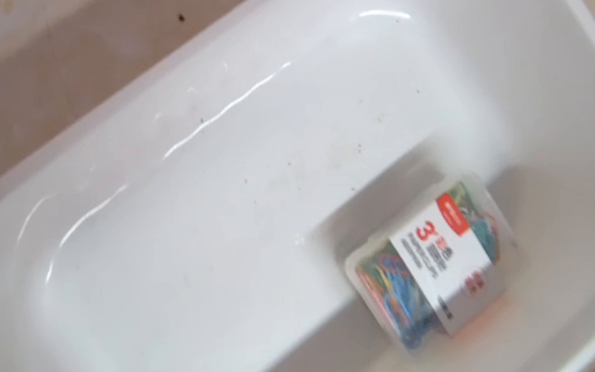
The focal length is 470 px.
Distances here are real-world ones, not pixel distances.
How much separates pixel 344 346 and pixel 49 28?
0.186 m

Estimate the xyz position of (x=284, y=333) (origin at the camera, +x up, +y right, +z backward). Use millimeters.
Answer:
(-61, -7, -210)

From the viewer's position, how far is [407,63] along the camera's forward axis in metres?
0.231

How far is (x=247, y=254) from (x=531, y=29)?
149mm

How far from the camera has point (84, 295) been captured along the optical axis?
190mm

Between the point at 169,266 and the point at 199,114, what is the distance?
0.064 m

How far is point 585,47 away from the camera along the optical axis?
0.199m

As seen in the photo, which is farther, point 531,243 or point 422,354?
point 531,243

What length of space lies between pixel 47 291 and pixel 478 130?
209 mm

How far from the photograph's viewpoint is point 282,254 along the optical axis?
211mm

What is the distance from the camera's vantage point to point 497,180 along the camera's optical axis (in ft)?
0.790

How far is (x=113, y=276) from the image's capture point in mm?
193

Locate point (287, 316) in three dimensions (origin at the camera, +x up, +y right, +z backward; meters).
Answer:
(-0.054, -0.006, -0.211)

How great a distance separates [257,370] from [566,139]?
6.63 inches

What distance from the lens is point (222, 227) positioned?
0.672ft

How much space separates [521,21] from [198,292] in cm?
17.4

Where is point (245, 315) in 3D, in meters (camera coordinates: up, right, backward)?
(-0.053, -0.024, -0.206)

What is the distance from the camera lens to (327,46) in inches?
8.71

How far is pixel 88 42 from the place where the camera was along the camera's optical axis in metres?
0.198

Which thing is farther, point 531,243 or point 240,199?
point 531,243
